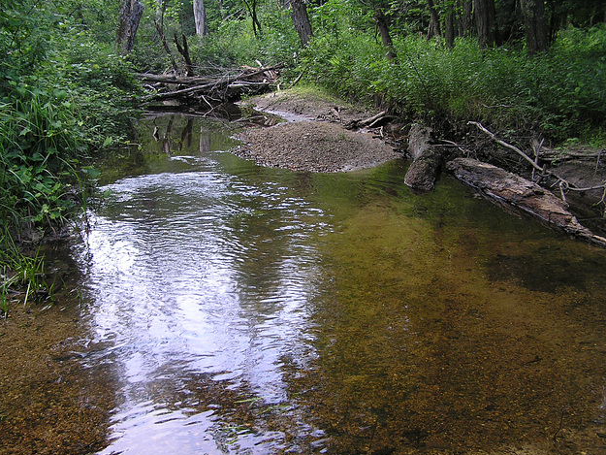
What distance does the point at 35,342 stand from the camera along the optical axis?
323 cm

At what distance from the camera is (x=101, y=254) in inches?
187

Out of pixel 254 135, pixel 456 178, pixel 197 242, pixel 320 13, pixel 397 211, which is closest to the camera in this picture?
pixel 197 242

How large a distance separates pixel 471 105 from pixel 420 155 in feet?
5.35

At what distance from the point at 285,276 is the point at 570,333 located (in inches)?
96.3

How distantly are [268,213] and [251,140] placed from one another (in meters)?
5.02

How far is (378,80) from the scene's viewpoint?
10.5 m

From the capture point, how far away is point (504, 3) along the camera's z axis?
459 inches

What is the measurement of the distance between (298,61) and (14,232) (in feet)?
45.9

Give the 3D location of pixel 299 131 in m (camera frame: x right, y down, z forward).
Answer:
(-0.09, -2.25, 10.25)

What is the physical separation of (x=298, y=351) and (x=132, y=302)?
1630 millimetres

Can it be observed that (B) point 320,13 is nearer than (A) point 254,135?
No

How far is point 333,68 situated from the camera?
1359cm

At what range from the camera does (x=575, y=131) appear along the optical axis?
7.12 metres

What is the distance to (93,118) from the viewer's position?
8.07 metres

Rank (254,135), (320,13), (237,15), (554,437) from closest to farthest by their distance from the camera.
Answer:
(554,437), (254,135), (320,13), (237,15)

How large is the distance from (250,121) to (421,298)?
10.7 m

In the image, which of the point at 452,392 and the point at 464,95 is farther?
the point at 464,95

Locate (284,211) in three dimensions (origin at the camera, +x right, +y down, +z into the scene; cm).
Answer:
(-26, -22, 614)

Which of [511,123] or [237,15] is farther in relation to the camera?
[237,15]

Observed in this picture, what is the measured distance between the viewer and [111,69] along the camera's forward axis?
11.6m

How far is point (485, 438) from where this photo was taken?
2352 millimetres

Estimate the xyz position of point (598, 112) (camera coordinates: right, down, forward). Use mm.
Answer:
(4779, -1865, 7055)
